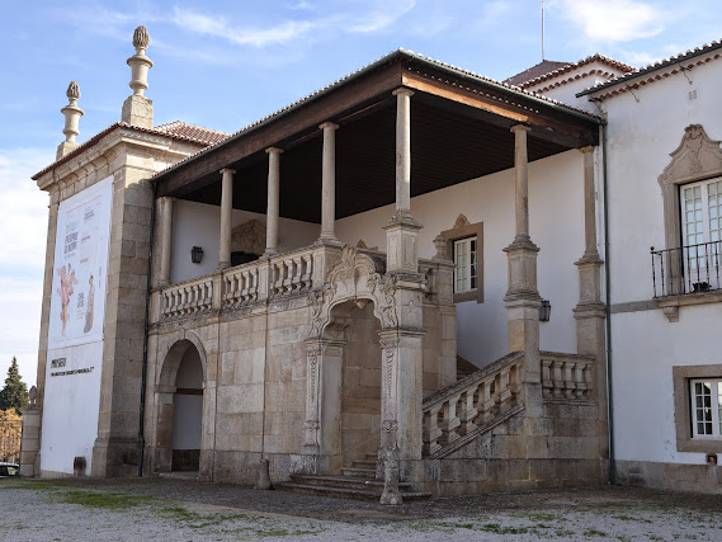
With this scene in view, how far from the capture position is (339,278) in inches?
509

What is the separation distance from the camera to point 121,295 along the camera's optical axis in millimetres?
18169

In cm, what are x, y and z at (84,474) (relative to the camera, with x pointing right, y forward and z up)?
(-586, 1835, -430)

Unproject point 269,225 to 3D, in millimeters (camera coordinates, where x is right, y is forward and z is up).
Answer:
(-1600, 15182, 800)

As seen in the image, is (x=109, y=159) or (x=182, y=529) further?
(x=109, y=159)

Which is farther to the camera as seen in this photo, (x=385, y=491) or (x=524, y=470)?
(x=524, y=470)

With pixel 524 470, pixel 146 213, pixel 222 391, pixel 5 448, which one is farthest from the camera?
pixel 5 448

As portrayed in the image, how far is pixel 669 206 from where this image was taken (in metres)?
13.5

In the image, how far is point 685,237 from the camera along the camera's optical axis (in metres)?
13.4

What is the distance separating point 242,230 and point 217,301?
14.3 feet

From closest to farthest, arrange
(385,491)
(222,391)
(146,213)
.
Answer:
(385,491)
(222,391)
(146,213)

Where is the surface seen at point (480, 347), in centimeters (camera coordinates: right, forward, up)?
(222, 1615, -142)

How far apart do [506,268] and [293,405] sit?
508 centimetres

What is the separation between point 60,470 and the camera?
19.4 m

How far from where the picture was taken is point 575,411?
44.4 feet

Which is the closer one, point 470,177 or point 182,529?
point 182,529

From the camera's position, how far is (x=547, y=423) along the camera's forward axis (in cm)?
1298

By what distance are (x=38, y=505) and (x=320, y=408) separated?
4.07 meters

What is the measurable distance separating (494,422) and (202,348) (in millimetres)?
6352

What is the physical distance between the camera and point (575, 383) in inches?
536

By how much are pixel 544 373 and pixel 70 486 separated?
8.24 metres

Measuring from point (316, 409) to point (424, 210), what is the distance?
21.5ft

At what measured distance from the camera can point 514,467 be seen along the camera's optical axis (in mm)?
12360
